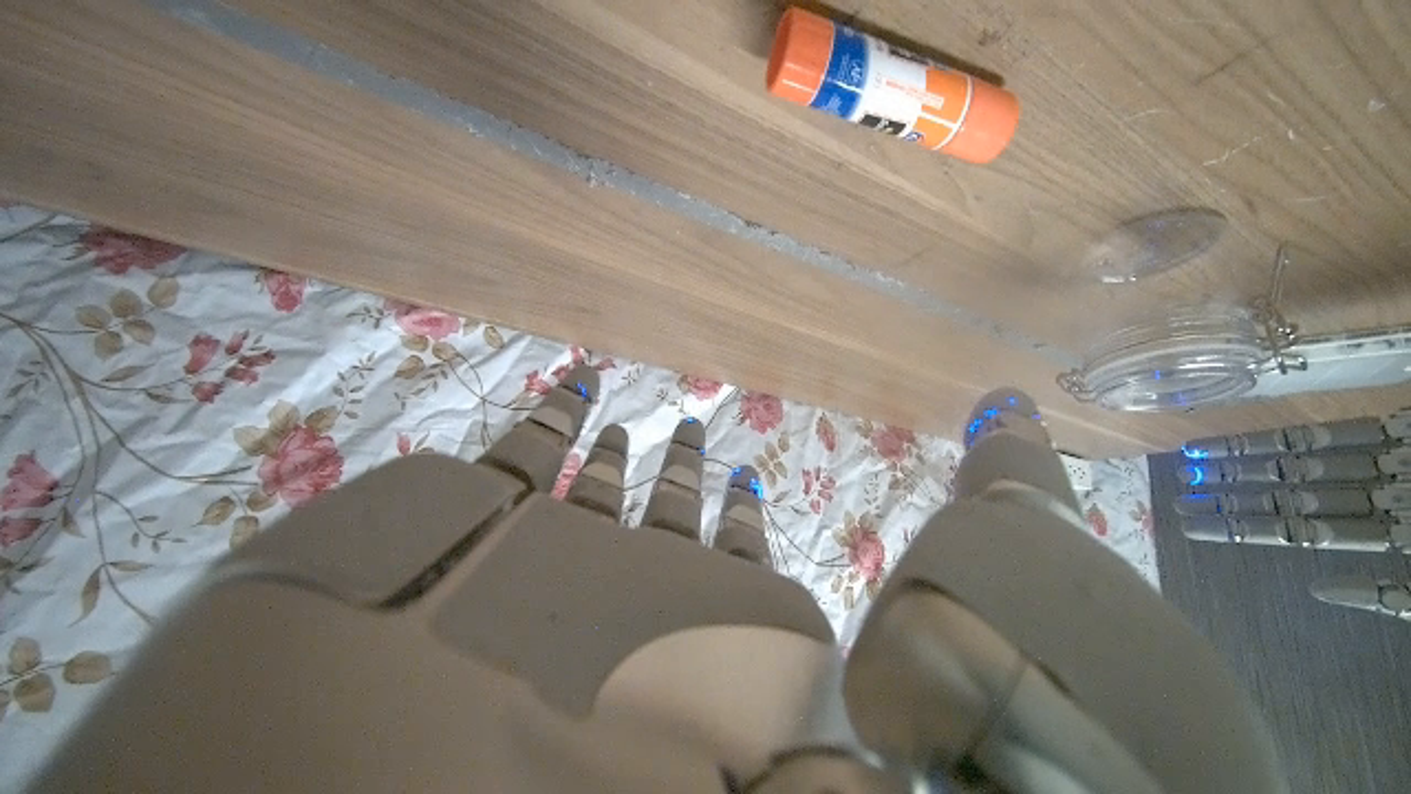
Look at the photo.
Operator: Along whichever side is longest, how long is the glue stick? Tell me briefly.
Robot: Physically, the glue stick is about 0.107 m in length.
